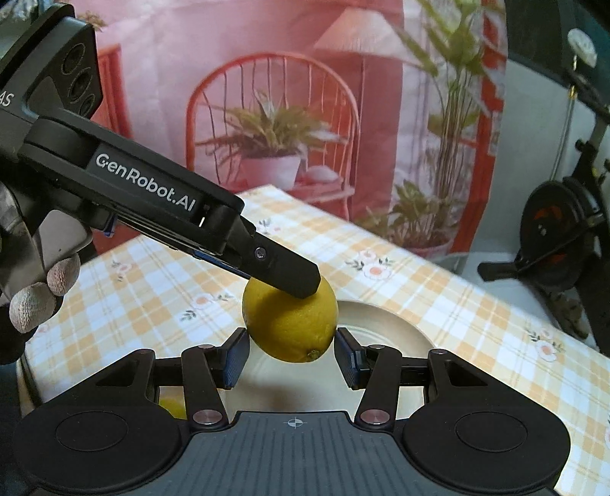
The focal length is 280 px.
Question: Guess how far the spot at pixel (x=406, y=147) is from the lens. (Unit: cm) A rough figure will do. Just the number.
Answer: 66

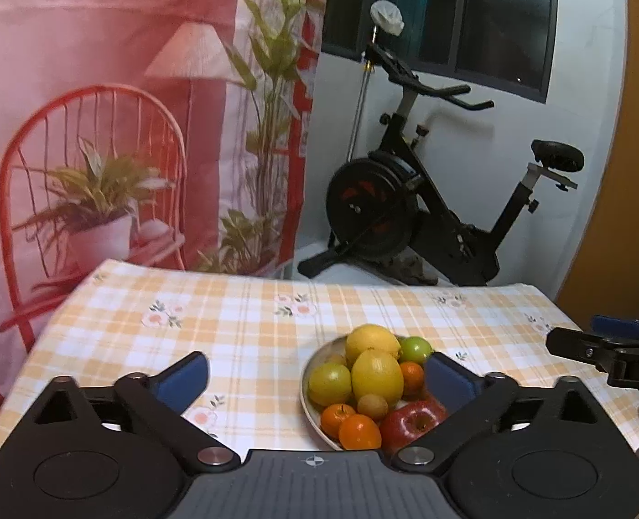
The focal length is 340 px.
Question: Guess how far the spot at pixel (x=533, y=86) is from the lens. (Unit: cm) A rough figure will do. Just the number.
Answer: 117

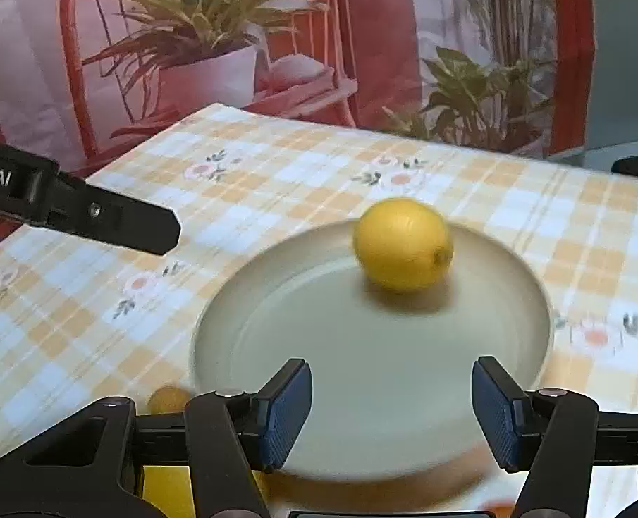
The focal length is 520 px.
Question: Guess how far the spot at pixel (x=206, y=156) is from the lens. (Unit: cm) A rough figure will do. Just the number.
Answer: 56

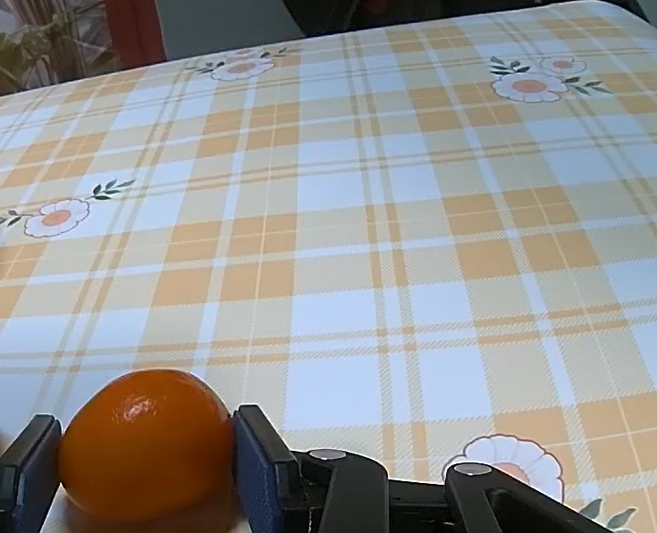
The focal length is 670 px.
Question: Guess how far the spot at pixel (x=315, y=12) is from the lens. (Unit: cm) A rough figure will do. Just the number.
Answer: 139

